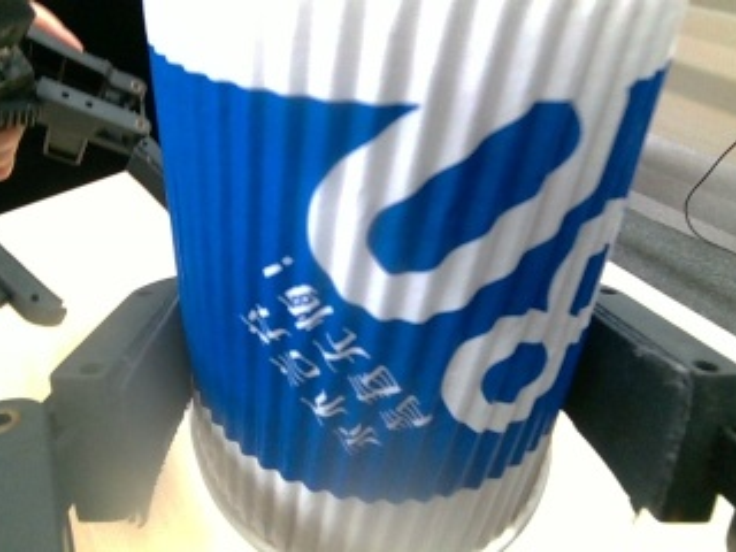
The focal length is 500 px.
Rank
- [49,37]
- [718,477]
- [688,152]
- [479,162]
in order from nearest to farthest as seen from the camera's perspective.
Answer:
[479,162], [718,477], [49,37], [688,152]

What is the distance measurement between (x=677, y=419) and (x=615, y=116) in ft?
0.14

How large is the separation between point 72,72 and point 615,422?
25.0 cm

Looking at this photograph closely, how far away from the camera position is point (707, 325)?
1.496ft

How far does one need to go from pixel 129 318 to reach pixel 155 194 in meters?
0.19

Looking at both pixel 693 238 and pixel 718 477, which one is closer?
pixel 718 477

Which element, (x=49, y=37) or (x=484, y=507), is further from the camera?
(x=49, y=37)

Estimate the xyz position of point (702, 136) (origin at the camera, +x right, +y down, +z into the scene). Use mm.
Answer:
(918, -384, 1457)

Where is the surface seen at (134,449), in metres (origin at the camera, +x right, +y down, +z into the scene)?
(-0.032, 0.024, 0.065)

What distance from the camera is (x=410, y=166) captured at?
1.88 inches

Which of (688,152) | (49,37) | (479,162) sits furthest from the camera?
(688,152)

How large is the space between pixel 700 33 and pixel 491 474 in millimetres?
1629

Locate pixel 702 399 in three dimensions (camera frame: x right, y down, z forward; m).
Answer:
(0.044, 0.016, 0.069)

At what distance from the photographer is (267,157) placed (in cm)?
4.9

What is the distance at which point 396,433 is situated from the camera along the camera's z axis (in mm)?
63

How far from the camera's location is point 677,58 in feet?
4.59

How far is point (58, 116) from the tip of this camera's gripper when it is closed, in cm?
18.8

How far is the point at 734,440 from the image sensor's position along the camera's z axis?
0.07 metres

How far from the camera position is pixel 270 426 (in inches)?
2.61

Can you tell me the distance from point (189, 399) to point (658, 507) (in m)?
0.07

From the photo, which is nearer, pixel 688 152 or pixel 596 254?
pixel 596 254

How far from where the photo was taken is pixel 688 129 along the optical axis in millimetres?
1475

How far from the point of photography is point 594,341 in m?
0.09

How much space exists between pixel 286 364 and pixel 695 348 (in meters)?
0.06

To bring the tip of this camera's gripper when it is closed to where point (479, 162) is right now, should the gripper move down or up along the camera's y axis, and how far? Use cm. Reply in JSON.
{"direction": "up", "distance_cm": 1.7}

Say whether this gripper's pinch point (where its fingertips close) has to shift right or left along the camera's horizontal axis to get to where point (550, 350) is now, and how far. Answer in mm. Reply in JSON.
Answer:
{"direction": "right", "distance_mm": 25}

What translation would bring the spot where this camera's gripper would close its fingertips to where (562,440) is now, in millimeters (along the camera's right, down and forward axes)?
(141, 113, 262)
